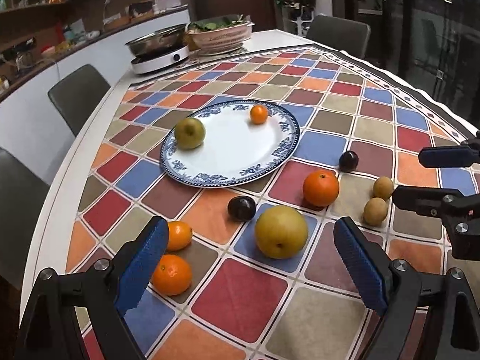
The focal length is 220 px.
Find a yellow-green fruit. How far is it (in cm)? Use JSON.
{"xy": [281, 231], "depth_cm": 17.7}
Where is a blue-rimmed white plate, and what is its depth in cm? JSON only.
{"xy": [238, 151], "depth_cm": 32.6}
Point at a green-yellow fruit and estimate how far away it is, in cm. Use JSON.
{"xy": [190, 129], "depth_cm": 32.4}
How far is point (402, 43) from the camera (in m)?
1.13
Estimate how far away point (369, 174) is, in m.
0.26
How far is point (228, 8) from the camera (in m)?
2.03
